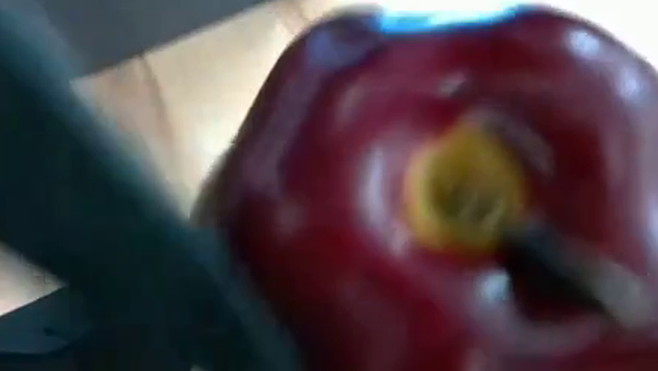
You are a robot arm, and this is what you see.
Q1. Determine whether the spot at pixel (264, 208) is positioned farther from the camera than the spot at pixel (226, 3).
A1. no

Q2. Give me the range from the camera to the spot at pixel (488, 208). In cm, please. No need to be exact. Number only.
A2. 6

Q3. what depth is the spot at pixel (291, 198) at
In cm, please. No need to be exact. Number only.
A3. 6

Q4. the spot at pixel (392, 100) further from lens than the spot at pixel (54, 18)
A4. no

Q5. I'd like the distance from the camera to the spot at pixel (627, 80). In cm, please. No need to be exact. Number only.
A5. 6

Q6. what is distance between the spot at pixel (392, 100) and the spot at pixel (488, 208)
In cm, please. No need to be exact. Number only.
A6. 2

